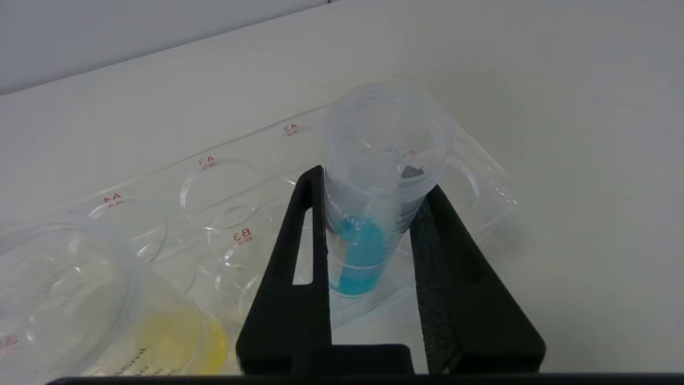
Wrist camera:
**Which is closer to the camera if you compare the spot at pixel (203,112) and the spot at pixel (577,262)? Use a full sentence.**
In the depth comparison of the spot at pixel (203,112) and the spot at pixel (577,262), the closer one is the spot at pixel (577,262).

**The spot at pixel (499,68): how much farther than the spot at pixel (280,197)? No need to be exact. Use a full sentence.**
The extra depth of the spot at pixel (499,68) over the spot at pixel (280,197) is 8 cm.

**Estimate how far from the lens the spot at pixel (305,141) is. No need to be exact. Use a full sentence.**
From the viewpoint of this photo, the spot at pixel (305,141) is 24 cm away.

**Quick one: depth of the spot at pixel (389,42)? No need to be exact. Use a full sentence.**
The depth at the spot at pixel (389,42) is 30 cm.

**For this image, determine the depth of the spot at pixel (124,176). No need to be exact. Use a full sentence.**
The estimated depth of the spot at pixel (124,176) from the camera is 22 cm.

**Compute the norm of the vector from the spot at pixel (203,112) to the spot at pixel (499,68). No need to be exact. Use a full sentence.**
Measured in 3D, the distance from the spot at pixel (203,112) to the spot at pixel (499,68) is 25 cm.

